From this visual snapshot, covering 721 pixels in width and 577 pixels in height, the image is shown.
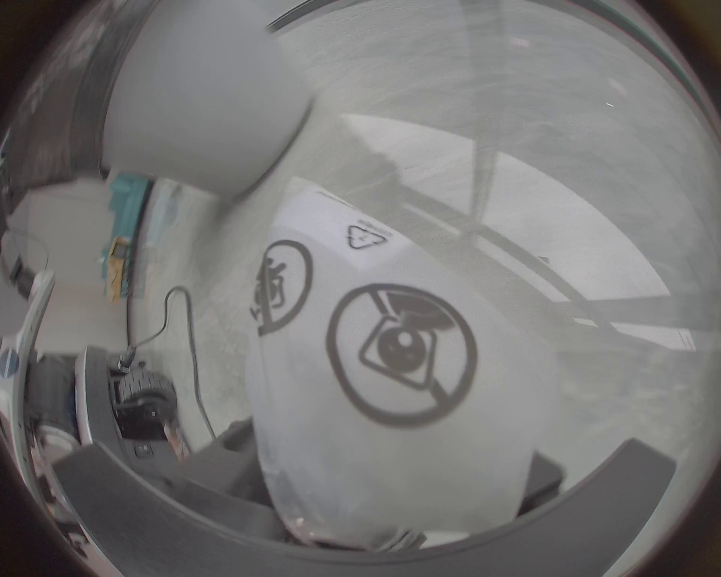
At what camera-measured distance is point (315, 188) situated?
145 mm

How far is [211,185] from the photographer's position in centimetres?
15.9

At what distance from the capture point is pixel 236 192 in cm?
18.1
